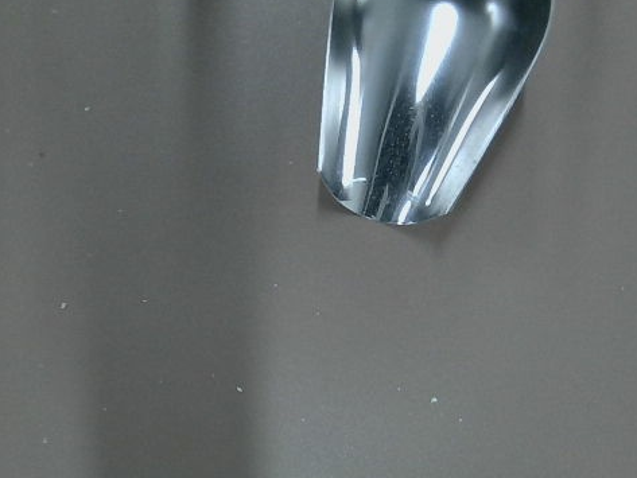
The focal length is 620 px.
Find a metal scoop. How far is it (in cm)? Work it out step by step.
Position in the image: (435, 92)
Edges: (322, 92), (511, 106)
Size in the image = sqrt((511 - 322)^2 + (106 - 92)^2) = 190 px
True size ≈ 8.8 cm
Distance = focal length * true size / size in the image = 620 * 8.8 / 190 = 28.7 cm
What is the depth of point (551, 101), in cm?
31.6
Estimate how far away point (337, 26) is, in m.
0.286
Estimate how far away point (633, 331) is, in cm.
32.3
